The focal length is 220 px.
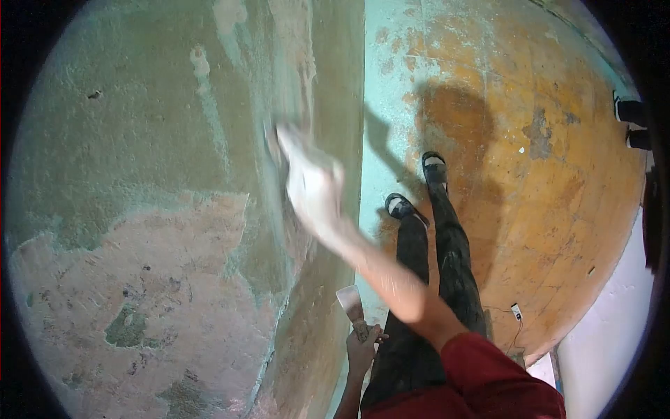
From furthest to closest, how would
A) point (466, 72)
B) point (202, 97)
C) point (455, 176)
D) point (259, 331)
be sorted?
1. point (455, 176)
2. point (466, 72)
3. point (259, 331)
4. point (202, 97)

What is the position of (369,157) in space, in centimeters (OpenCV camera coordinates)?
(17.6, -30.2, 100.6)

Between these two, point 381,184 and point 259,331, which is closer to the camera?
point 259,331

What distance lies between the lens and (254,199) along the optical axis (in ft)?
0.746

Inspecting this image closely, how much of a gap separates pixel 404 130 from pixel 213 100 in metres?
0.916

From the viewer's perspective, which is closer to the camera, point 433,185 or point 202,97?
point 202,97

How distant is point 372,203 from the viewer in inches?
43.32

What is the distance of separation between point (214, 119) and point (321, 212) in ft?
0.539

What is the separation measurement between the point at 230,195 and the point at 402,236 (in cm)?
85.2

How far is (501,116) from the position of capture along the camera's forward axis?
2.219ft

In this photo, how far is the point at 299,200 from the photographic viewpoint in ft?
0.863

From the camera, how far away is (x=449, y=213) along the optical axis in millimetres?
682

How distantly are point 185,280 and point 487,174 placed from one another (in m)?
1.168

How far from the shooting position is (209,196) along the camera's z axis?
0.158 m

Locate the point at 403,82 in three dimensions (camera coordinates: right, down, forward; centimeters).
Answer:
(31.2, -61.2, 77.4)

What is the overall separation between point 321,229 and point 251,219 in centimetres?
9.3

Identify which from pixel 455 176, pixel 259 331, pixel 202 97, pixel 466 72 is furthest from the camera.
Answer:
pixel 455 176

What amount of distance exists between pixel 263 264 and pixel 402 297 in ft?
0.672

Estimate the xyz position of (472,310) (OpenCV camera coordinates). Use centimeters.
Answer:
(35.4, 23.0, 42.4)

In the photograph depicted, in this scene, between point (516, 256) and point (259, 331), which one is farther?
point (516, 256)

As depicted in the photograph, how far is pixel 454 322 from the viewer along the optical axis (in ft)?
0.889

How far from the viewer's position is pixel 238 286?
212 mm

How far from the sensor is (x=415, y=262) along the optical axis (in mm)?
823
